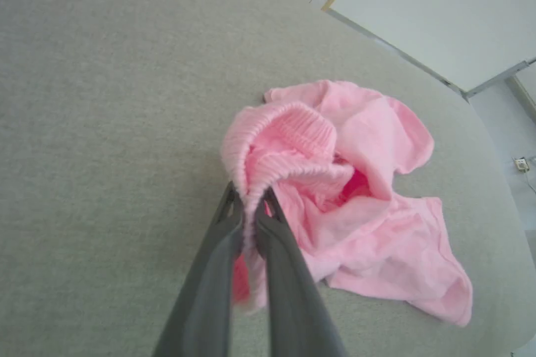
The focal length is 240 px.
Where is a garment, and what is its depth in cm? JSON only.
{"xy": [348, 223], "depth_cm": 16.9}
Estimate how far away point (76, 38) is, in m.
0.17
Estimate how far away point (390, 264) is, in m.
0.22
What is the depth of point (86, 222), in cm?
14.0
